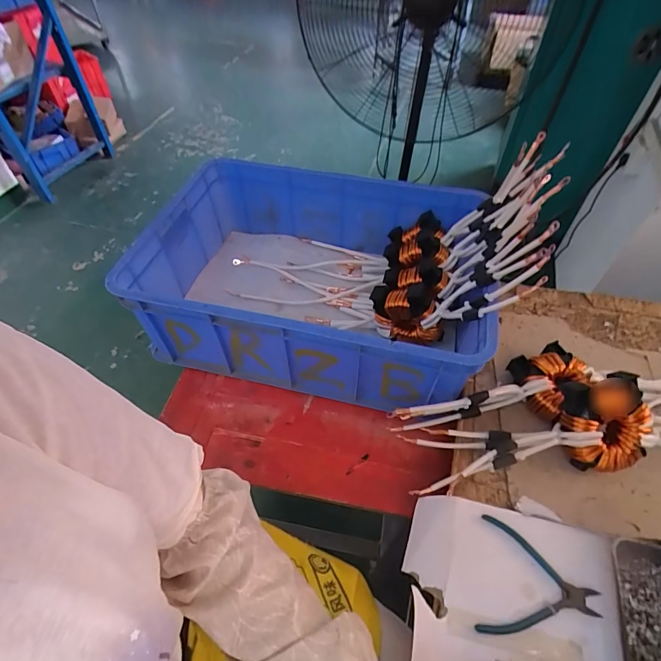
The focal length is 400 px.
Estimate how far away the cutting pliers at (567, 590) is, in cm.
47.2
